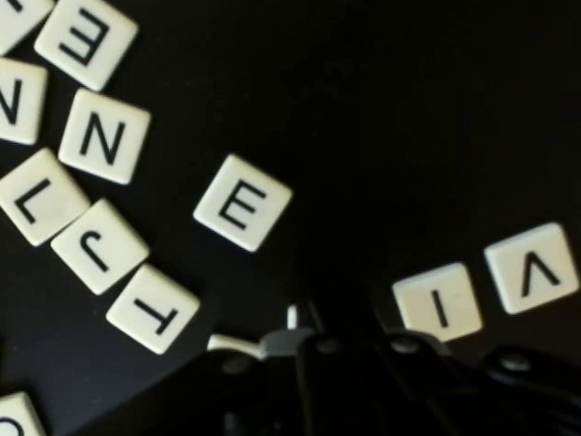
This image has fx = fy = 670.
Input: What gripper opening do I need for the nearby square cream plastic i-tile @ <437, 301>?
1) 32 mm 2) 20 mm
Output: 2
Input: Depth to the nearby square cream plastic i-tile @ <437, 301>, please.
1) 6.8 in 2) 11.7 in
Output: 1
